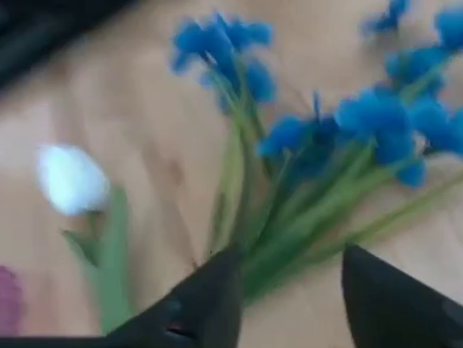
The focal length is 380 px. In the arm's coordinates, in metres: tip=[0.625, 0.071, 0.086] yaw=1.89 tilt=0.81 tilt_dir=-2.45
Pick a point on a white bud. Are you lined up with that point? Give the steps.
White bud: pixel (73, 179)
Going straight down, the gripper lands at: (344, 291)
Gap right in the image: about -0.141 m
Gap up in the image: about 0.064 m
Image right, in the arm's axes = (cos(yaw), sin(yaw)) = (cos(1.89), sin(1.89)) = (-0.314, 0.949)
Image up, in the arm's axes = (-sin(yaw), cos(yaw)) = (-0.949, -0.314)
Move = gap right * image right + gap up * image up = -0.141 * (-0.314, 0.949) + 0.064 * (-0.949, -0.314) = (-0.016, -0.154) m
New position = tip + move = (0.625, 0.071) + (-0.016, -0.154) = (0.609, -0.083) m
Distance to move = sqrt((-0.016)^2 + (-0.154)^2) = 0.155 m
Lined up (within 0.02 m)? 0.155 >= 0.02, so no
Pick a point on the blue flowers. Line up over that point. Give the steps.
Blue flowers: pixel (353, 130)
Going straight down, the gripper lands at: (344, 291)
Gap right in the image: about 0.016 m
Gap up in the image: about 0.062 m
Image right, in the arm's axes = (cos(yaw), sin(yaw)) = (cos(1.89), sin(1.89)) = (-0.314, 0.949)
Image up, in the arm's axes = (-sin(yaw), cos(yaw)) = (-0.949, -0.314)
Move = gap right * image right + gap up * image up = 0.016 * (-0.314, 0.949) + 0.062 * (-0.949, -0.314) = (-0.064, -0.004) m
New position = tip + move = (0.625, 0.071) + (-0.064, -0.004) = (0.561, 0.067) m
Distance to move = sqrt((-0.064)^2 + (-0.004)^2) = 0.064 m
Lined up before moving (within 0.02 m)? 0.064 >= 0.02, so no
